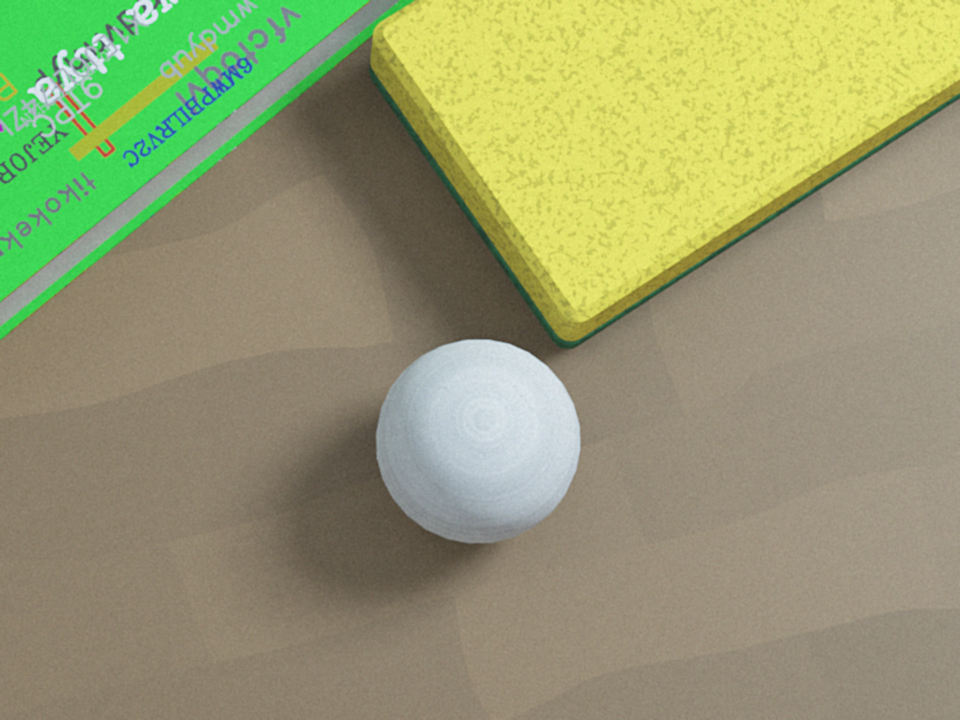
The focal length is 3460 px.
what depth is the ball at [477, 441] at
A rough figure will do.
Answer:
66 centimeters
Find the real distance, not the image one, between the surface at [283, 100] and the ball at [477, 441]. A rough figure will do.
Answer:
10 centimeters
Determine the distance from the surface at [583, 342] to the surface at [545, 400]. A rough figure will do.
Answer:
4 centimeters
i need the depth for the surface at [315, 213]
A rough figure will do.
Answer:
71 centimeters
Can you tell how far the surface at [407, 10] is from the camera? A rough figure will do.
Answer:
69 centimeters
